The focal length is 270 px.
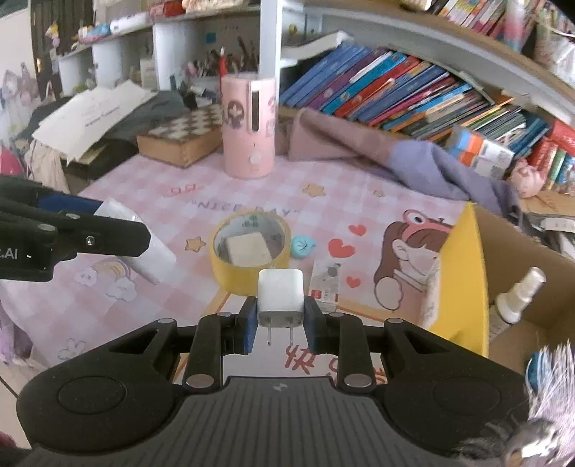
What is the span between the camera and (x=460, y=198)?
42.8 cm

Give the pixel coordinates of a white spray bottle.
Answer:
[517, 292]

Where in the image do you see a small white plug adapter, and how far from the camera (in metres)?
[280,292], 0.136 metres

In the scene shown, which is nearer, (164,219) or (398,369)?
(398,369)

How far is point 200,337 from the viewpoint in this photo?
0.078 metres

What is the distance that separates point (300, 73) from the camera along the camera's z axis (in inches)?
21.92

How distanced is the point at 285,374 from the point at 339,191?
0.972 feet

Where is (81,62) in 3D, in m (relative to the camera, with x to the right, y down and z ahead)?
(-0.994, -0.892, 0.843)

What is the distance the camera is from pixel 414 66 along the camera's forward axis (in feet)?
1.394

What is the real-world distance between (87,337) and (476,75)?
0.944 metres

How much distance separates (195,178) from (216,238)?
199 mm

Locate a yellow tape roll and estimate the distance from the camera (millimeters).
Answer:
(230, 277), 256 millimeters

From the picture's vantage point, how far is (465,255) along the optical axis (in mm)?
181

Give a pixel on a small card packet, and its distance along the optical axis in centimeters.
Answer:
[325,283], 26.5 centimeters

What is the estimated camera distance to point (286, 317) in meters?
0.131

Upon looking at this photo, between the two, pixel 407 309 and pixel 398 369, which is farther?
pixel 407 309

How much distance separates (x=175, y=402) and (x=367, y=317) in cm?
23.9

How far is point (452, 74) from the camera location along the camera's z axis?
0.392m

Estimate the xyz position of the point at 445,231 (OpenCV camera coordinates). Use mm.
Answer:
(259, -12, 360)

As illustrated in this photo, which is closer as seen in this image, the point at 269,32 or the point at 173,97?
the point at 269,32

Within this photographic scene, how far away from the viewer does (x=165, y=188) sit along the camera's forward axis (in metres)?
0.404
